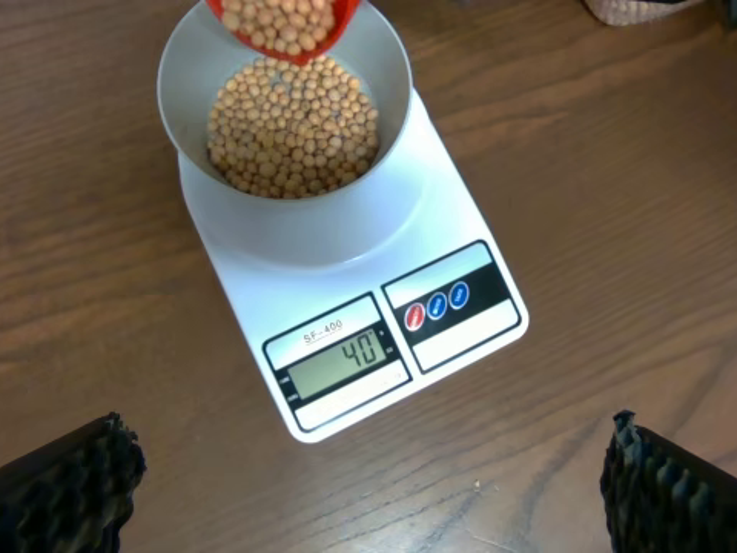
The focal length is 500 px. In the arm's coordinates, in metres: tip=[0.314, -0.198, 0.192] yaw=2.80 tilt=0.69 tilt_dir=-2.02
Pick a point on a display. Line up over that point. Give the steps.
Display: pixel (356, 354)
Spot straight below the gripper: (343, 414)
Error right in the image: about 0.006 m
Error up in the image: about 0.033 m
Image right, in the arm's axes = (cos(yaw), sin(yaw)) = (cos(2.80), sin(2.80)) = (-0.942, 0.335)
Image up, in the arm's axes = (-sin(yaw), cos(yaw)) = (-0.335, -0.942)
Move = error right * image right + error up * image up = 0.006 * (-0.942, 0.335) + 0.033 * (-0.335, -0.942) = (-0.017, -0.029) m
Goal = tip + move = (0.314, -0.198) + (-0.017, -0.029) = (0.297, -0.227) m
Distance to move = sqrt((-0.017)^2 + (-0.029)^2) = 0.034 m
Lined up before moving (within 0.02 m)? 0.034 >= 0.02, so no
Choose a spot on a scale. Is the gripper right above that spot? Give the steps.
Scale: pixel (376, 301)
Spot straight below the gripper: (343, 414)
Error right in the image: about 0.017 m
Error up in the image: about 0.062 m
Image right, in the arm's axes = (cos(yaw), sin(yaw)) = (cos(2.80), sin(2.80)) = (-0.942, 0.335)
Image up, in the arm's axes = (-sin(yaw), cos(yaw)) = (-0.335, -0.942)
Move = error right * image right + error up * image up = 0.017 * (-0.942, 0.335) + 0.062 * (-0.335, -0.942) = (-0.037, -0.053) m
Goal = tip + move = (0.314, -0.198) + (-0.037, -0.053) = (0.277, -0.251) m
Distance to move = sqrt((-0.037)^2 + (-0.053)^2) = 0.065 m
Lined up (within 0.02 m)? 0.065 >= 0.02, so no
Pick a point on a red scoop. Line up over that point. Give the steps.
Red scoop: pixel (304, 56)
Spot straight below the gripper: (343, 414)
Error right in the image: about -0.022 m
Error up in the image: about 0.142 m
Image right, in the arm's axes = (cos(yaw), sin(yaw)) = (cos(2.80), sin(2.80)) = (-0.942, 0.335)
Image up, in the arm's axes = (-sin(yaw), cos(yaw)) = (-0.335, -0.942)
Move = error right * image right + error up * image up = -0.022 * (-0.942, 0.335) + 0.142 * (-0.335, -0.942) = (-0.027, -0.141) m
Goal = tip + move = (0.314, -0.198) + (-0.027, -0.141) = (0.287, -0.339) m
Distance to move = sqrt((-0.027)^2 + (-0.141)^2) = 0.144 m
Lined up before moving (within 0.02 m)? 0.144 >= 0.02, so no
